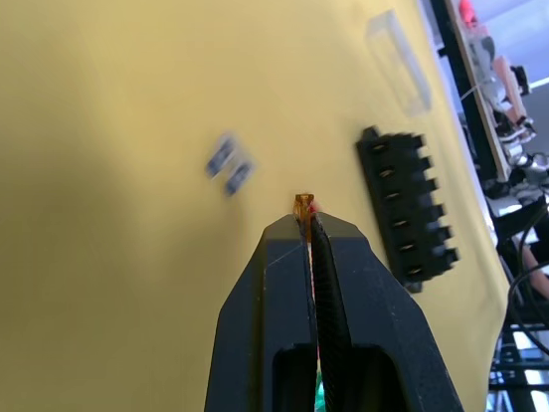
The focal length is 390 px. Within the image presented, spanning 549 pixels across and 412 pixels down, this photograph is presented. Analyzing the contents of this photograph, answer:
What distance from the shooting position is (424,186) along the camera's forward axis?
257 millimetres

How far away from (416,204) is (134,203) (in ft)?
0.633

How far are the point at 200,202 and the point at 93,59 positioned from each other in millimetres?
55

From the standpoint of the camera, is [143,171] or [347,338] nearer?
[347,338]

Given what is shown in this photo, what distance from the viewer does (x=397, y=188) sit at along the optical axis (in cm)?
25.4

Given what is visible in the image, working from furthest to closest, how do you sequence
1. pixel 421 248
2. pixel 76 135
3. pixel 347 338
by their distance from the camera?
pixel 421 248
pixel 76 135
pixel 347 338

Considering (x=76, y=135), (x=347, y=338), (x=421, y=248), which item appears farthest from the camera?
(x=421, y=248)

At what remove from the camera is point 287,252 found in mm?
75

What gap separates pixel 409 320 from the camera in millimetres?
64

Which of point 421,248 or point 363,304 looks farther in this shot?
point 421,248

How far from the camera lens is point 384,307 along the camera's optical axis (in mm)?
65

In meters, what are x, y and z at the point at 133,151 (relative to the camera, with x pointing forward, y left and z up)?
(0.116, 0.042, 0.016)

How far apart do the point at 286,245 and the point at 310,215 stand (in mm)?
27

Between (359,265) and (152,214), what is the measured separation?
68 millimetres

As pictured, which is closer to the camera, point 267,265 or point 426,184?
point 267,265

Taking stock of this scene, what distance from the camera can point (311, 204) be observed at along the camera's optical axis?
0.118 meters

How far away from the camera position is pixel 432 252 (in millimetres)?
249

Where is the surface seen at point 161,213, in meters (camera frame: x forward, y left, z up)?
(0.118, 0.034, -0.002)

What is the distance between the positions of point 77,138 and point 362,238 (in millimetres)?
79

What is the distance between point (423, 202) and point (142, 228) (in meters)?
0.196

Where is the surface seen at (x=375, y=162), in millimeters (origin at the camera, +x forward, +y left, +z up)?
(257, -66, 28)

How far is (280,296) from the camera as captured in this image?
2.56 inches

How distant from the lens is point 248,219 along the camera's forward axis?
0.145m
